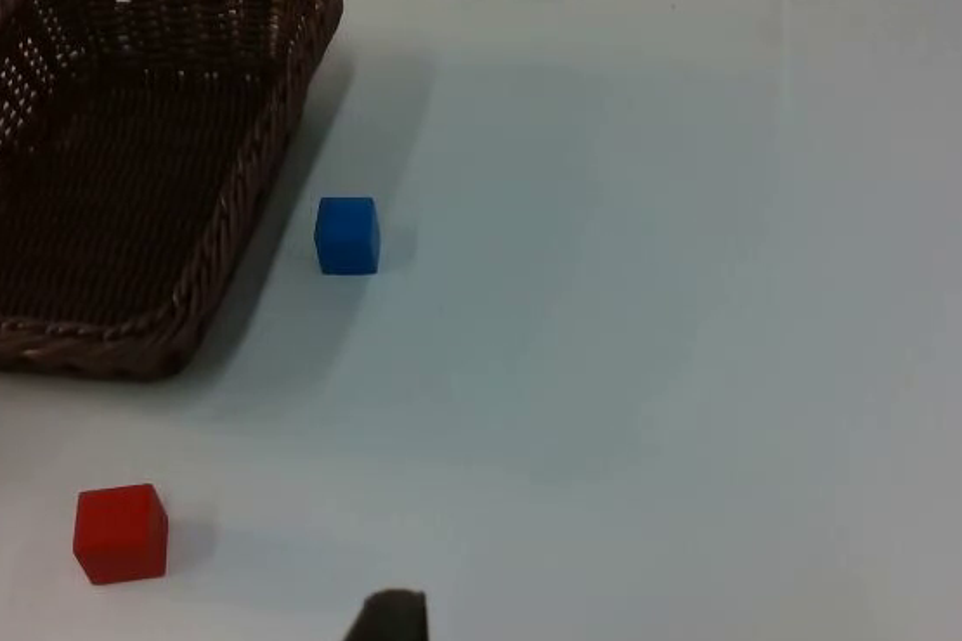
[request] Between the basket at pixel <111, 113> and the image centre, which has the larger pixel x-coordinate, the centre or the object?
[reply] the centre
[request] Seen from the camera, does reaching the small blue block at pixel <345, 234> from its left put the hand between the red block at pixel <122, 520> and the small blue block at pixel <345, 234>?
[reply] yes
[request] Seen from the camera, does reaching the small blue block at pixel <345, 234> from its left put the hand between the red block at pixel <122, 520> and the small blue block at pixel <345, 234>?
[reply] yes
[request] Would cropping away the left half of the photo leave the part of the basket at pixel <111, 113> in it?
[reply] no
